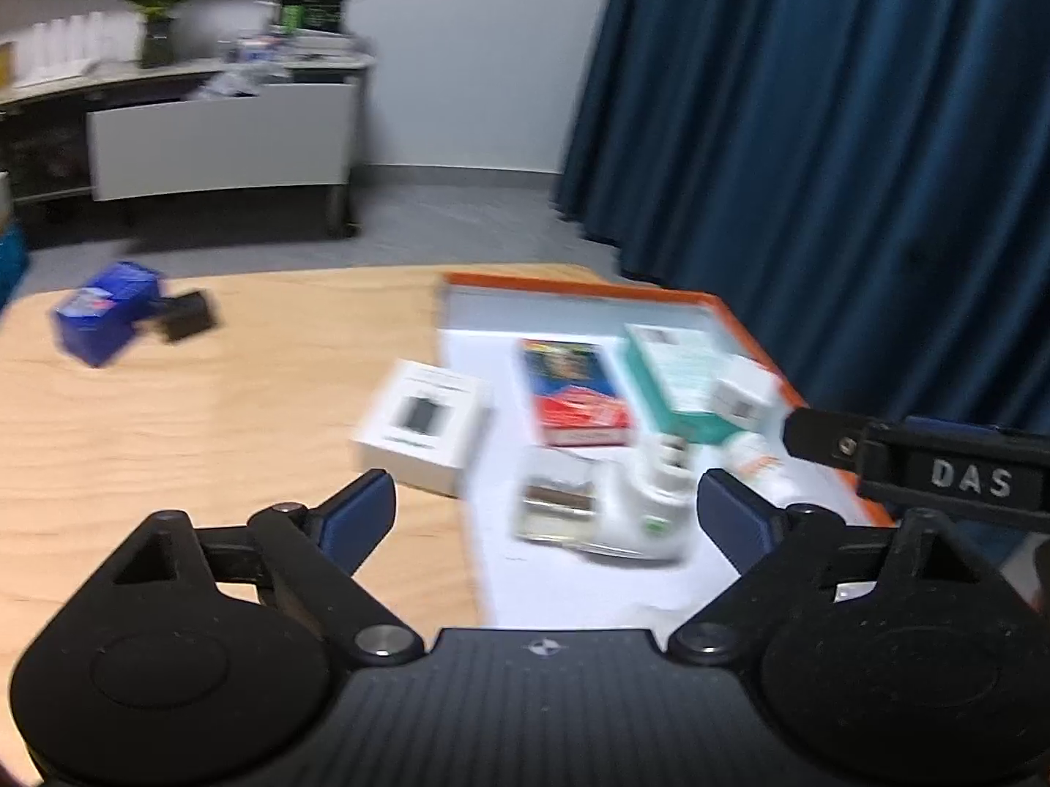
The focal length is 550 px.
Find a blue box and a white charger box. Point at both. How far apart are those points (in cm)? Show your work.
Blue box: at (97, 319), depth: about 27.6 cm
White charger box: at (422, 428), depth: about 28.3 cm
Difference across the image: about 24.6 cm
Depth difference = 28.3 - 27.6 = 0.7 cm
Straight-line distance = sqrt(difference across the image^2 + depth difference^2) = sqrt(24.6^2 + 0.7^2) = 24.6 cm
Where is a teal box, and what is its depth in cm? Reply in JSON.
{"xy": [674, 365], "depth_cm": 37.6}
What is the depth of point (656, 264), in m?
1.42
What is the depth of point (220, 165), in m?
0.96
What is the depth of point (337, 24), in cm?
116.2
